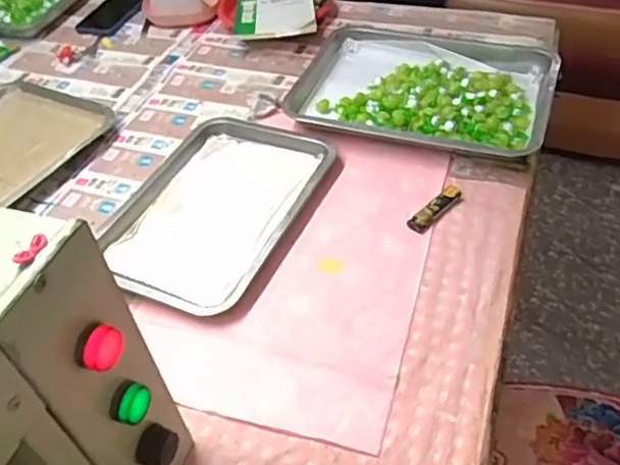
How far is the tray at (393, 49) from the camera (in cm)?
88.2
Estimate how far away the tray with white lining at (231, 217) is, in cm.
76.6
